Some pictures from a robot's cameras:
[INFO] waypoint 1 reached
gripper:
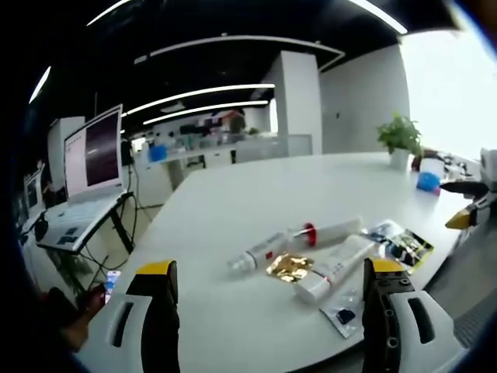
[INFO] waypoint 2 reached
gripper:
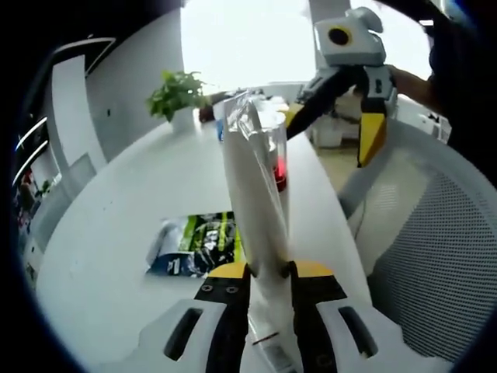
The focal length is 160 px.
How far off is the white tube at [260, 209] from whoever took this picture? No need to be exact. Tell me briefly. 72 mm, roughly.
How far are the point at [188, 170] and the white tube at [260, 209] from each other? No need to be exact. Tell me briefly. roughly 393 mm
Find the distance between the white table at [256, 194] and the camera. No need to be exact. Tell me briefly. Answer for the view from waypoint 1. The white table at [256, 194] sits about 584 mm away.
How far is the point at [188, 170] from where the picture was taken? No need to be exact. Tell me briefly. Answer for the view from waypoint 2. 404 mm, roughly.
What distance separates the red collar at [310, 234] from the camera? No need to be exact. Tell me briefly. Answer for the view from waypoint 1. The depth is 298 mm.
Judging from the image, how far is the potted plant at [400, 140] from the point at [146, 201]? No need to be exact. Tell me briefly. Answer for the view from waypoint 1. Roughly 3230 mm.
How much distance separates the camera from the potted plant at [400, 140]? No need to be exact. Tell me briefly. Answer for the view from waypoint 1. 710 mm or so.
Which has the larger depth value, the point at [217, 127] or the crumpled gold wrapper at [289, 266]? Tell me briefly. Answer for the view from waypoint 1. The point at [217, 127] is the more distant one.
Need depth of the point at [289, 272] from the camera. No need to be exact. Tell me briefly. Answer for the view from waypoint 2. Maybe 103 mm.
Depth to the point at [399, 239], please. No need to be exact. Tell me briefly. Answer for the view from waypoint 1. The point at [399, 239] sits about 256 mm away.
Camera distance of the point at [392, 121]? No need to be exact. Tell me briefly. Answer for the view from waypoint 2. It's 175 mm away.
